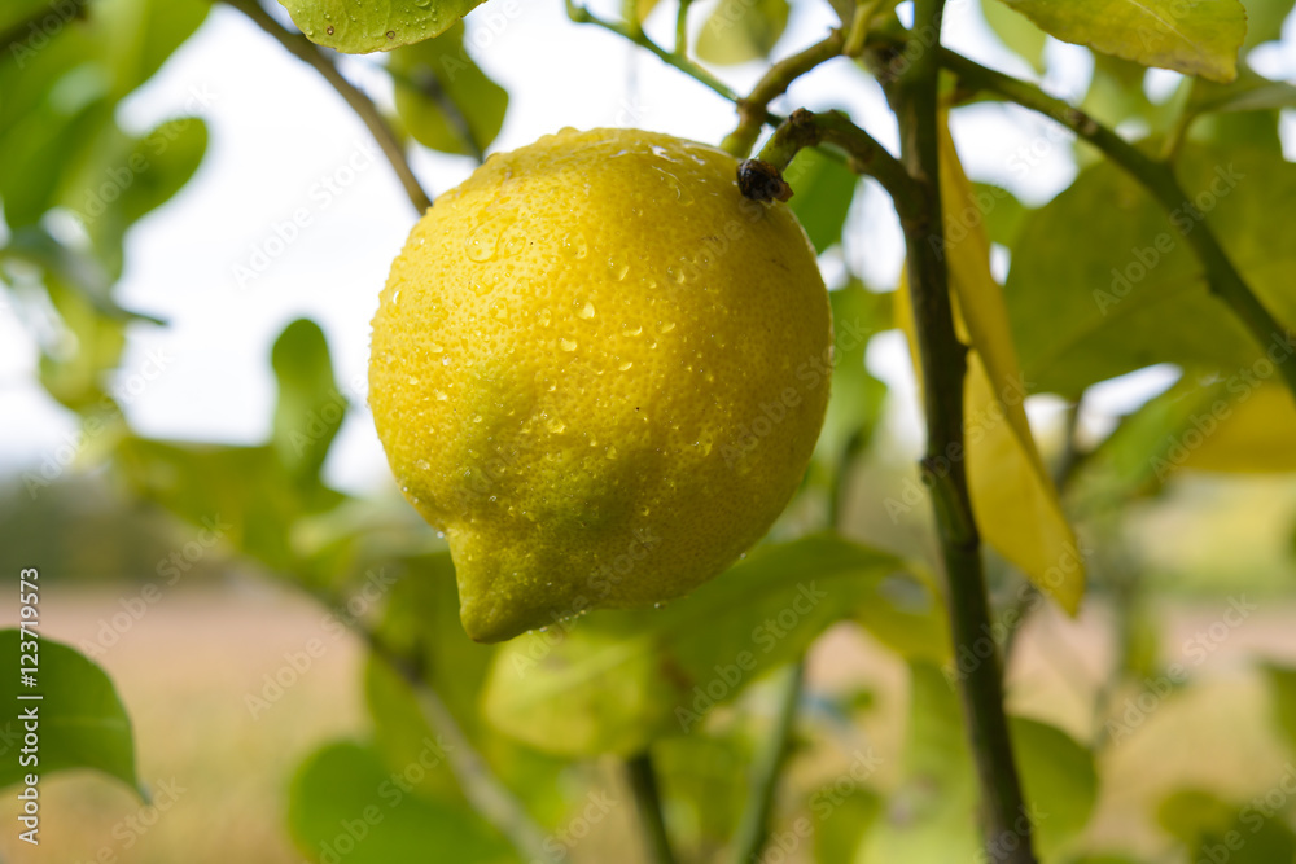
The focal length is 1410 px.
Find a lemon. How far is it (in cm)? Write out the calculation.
Location: (599, 375)
Edges: (502, 639), (681, 141)
Size in pixels = √((681 − 502)² + (639 − 141)²) = 529 px
True size ≈ 7.9 cm
Depth = focal length × true size ÷ size in pixels = 1410 × 7.9 ÷ 529 = 21.1 cm
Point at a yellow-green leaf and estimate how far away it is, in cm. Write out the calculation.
Location: (1001, 407)
Edges: (942, 127), (1067, 609)
Size in pixels = √((1067 − 942)² + (609 − 127)²) = 498 px
True size ≈ 8.9 cm
Depth = focal length × true size ÷ size in pixels = 1410 × 8.9 ÷ 498 = 25.2 cm
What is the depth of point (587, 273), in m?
0.20
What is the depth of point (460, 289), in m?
0.21
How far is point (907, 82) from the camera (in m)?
0.22
